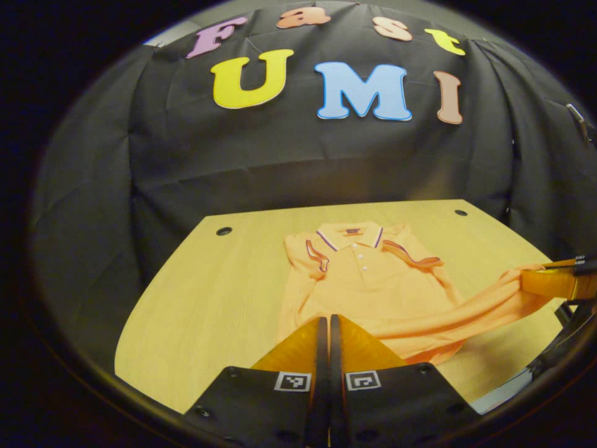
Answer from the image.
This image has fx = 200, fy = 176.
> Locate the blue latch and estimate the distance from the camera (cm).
Not visible
> depth of pixel [363, 223]
A rough figure will do.
57 centimetres
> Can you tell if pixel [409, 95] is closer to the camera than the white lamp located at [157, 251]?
Can't see any white lamp
> From the camera's viewpoint, is pixel [325, 165] closer in than pixel [157, 238]?
Yes
> Do you have the shirt in sight?
Yes
